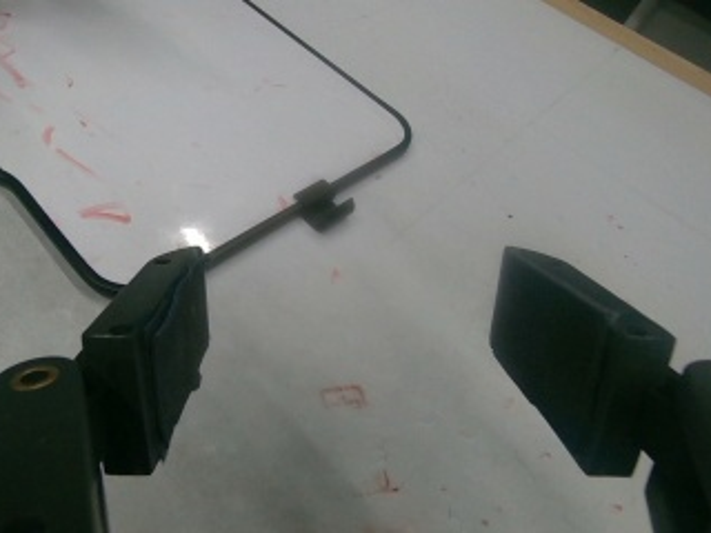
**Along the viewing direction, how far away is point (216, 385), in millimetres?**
That's 142 millimetres.

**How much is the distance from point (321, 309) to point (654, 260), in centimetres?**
I'd say 16 centimetres.

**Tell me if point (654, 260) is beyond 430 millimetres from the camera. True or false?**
false

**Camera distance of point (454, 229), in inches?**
Looks like 8 inches.

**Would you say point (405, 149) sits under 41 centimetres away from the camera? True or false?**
true

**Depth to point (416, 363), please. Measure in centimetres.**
The depth is 16 centimetres.

